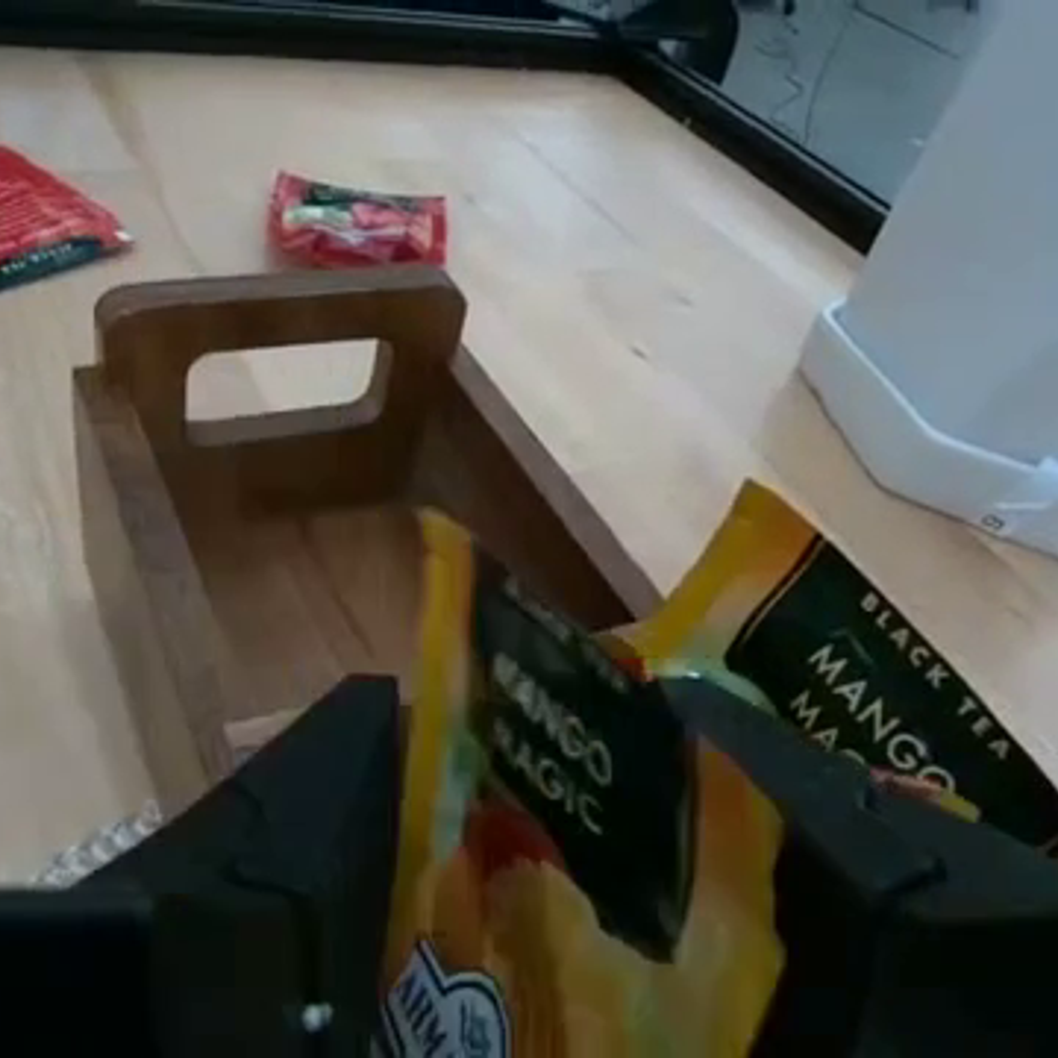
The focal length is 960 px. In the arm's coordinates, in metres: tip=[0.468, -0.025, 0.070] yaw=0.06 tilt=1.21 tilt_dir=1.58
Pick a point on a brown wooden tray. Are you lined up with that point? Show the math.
Brown wooden tray: at (251, 527)
Where the gripper would land if it went straight down: (424, 983)
Error right in the image ≈ -0.042 m
Error up in the image ≈ 0.083 m
Image right, in the arm's axes = (cos(yaw), sin(yaw)) = (cos(0.06), sin(0.06)) = (0.998, 0.060)
Image up, in the arm's axes = (-sin(yaw), cos(yaw)) = (-0.060, 0.998)
Move = error right · image right + error up · image up = -0.042 · (0.998, 0.060) + 0.083 · (-0.060, 0.998) = (-0.047, 0.080) m
New position = tip + move = (0.468, -0.025) + (-0.047, 0.080) = (0.421, 0.055) m
Distance to move = √((-0.047)² + 0.080²) = 0.093 m
Lined up (within 0.02 m)? 0.093 ≥ 0.02, so no
